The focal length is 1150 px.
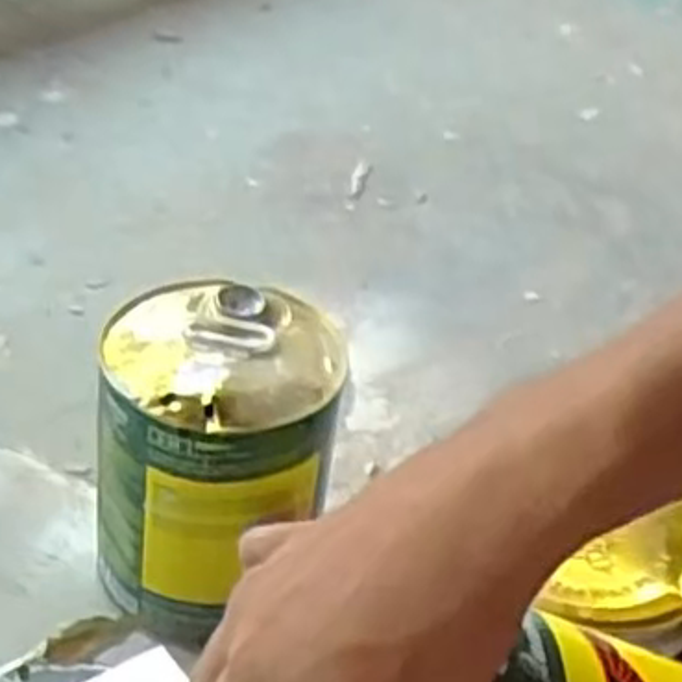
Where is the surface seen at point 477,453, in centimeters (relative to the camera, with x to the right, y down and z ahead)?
(3.9, 3.2, 33.3)

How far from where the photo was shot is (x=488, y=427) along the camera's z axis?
338 millimetres

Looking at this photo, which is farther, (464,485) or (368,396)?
(368,396)

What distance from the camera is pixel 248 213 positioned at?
4.441 feet

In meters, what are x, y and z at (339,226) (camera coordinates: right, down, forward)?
(-0.003, -0.134, 1.352)

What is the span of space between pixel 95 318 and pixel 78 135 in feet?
1.492

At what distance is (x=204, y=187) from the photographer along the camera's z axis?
1388mm

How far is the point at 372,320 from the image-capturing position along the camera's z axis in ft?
3.814

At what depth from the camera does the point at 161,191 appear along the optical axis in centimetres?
137.5

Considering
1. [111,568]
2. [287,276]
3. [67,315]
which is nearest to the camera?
[111,568]

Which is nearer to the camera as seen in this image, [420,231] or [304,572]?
[304,572]

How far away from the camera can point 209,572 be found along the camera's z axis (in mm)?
775

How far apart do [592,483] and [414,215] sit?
1.076 metres

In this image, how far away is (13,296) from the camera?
3.763 feet

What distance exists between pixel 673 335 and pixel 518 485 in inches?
2.46

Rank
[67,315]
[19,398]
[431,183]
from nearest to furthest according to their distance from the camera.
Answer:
[19,398], [67,315], [431,183]

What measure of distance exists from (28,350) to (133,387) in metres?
0.403

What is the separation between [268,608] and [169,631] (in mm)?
492

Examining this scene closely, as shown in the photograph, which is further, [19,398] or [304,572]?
[19,398]

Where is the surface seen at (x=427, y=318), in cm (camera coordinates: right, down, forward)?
(8.7, -2.2, 117.3)

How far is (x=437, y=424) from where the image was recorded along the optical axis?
3.534 ft

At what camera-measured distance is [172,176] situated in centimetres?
141.0
